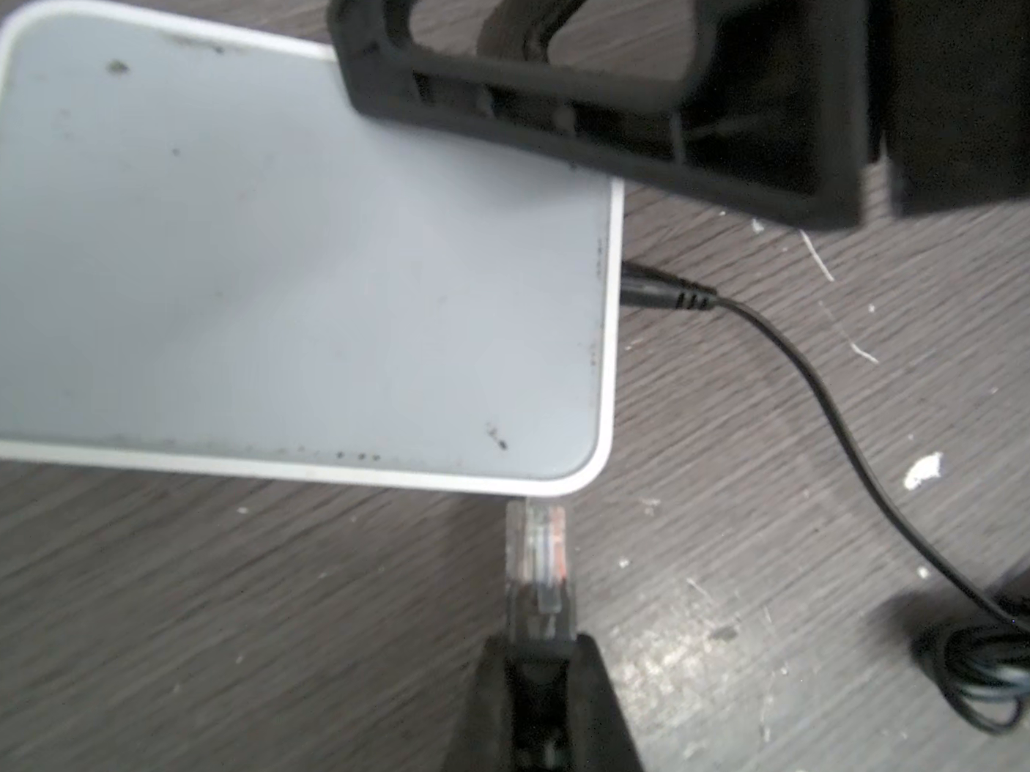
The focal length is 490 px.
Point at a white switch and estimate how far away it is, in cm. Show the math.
Pixel: (269, 272)
Endpoints: (257, 476), (288, 37)
Apparent size = √((288 - 257)² + (476 - 37)²) = 440 px
True size ≈ 7.4 cm
Distance = focal length · true size / apparent size = 490 · 7.4 / 440 = 8.2 cm
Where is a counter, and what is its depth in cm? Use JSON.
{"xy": [118, 652], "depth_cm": 8.8}
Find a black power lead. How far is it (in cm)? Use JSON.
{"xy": [814, 382], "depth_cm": 11.8}
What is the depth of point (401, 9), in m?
0.080
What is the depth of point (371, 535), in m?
0.098
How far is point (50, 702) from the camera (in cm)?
8.6
